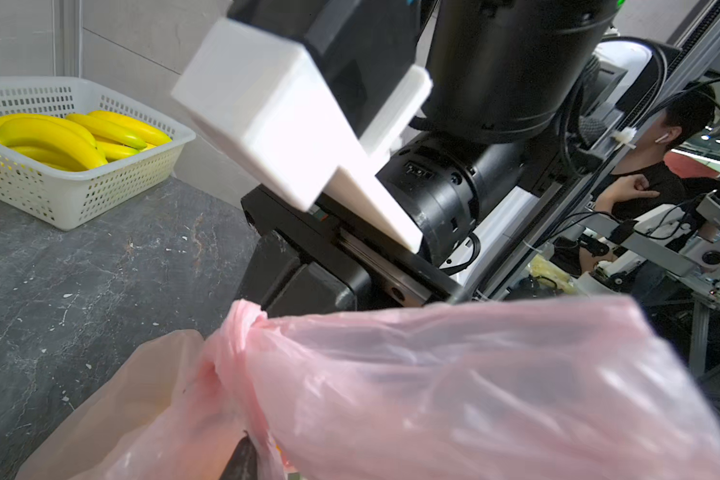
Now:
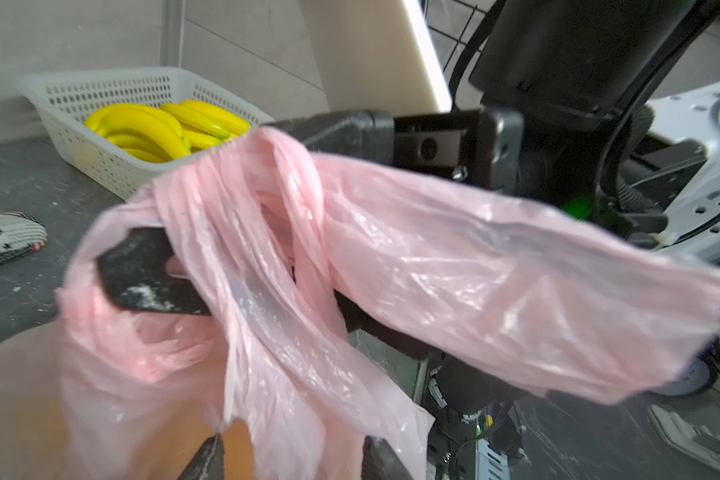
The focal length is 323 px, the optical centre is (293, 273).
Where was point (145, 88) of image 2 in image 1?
[44, 98]
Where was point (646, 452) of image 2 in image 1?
hidden
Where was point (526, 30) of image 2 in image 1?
moved
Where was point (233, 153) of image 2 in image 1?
moved
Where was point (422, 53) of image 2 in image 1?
moved
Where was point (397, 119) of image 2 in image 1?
moved
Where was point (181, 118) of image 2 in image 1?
[92, 128]
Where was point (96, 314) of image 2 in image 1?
moved
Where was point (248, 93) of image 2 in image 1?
[160, 105]
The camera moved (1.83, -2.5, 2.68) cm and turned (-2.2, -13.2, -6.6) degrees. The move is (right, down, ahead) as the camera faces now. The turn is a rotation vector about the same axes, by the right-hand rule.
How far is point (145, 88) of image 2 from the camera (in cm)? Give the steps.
In image 1: (44, 98)
Lens distortion: small, but non-square pixels can throw off triangulation
Depth: about 62.8 cm
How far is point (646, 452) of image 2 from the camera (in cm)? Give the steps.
In image 1: hidden, so can't triangulate
Depth: about 48.3 cm
